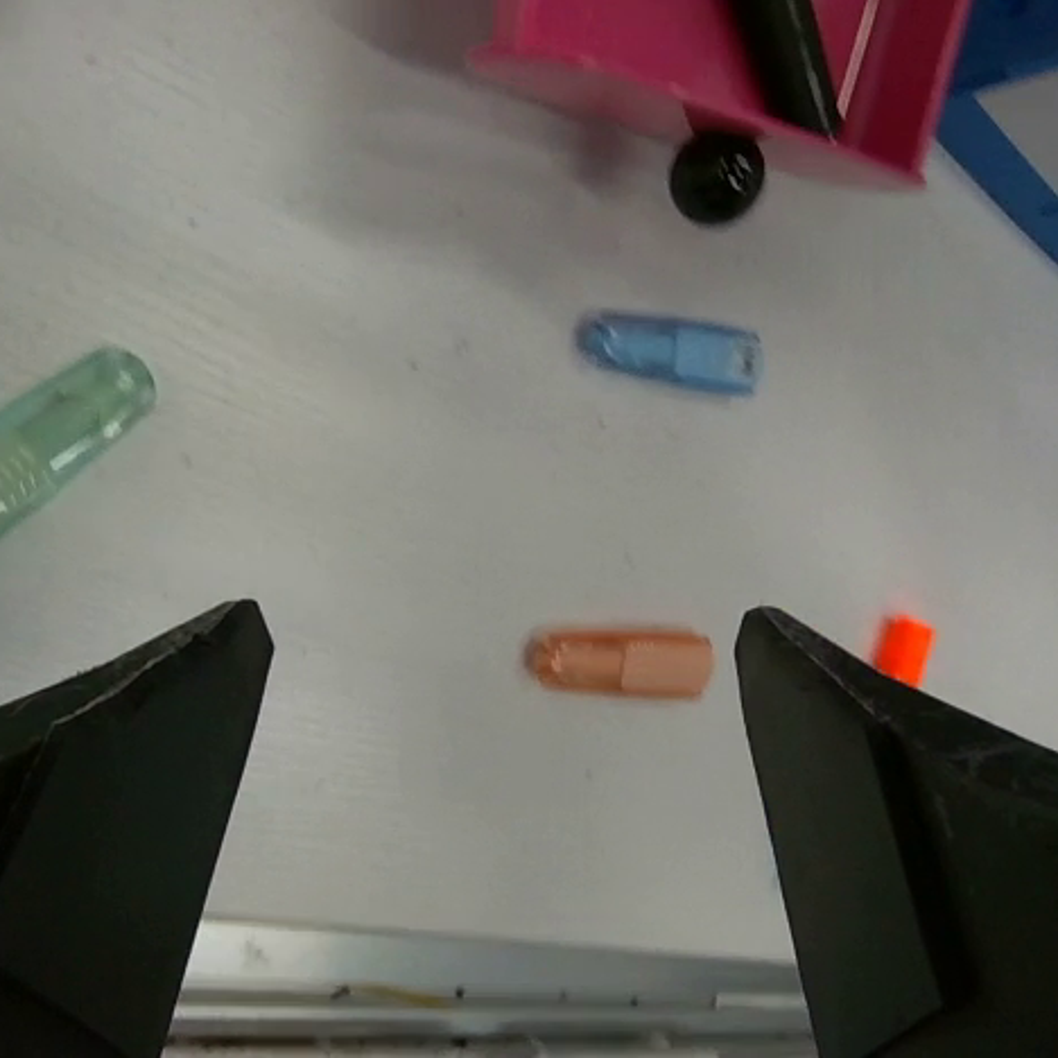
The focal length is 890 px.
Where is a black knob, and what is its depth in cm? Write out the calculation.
Location: (720, 170)
Endpoints: (670, 178), (765, 178)
Apparent size = 765 - 670 = 95 px
Actual size ~ 3.0 cm
Distance from the camera = focal length * actual size / apparent size = 890 * 3.0 / 95 = 28.1 cm
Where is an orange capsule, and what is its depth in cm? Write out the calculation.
Location: (665, 663)
Endpoints: (620, 629), (620, 692)
Apparent size = 692 - 629 = 63 px
Actual size ~ 2.4 cm
Distance from the camera = focal length * actual size / apparent size = 890 * 2.4 / 63 = 33.9 cm
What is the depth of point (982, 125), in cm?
41.2
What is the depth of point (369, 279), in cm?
28.8
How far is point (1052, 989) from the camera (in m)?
0.063
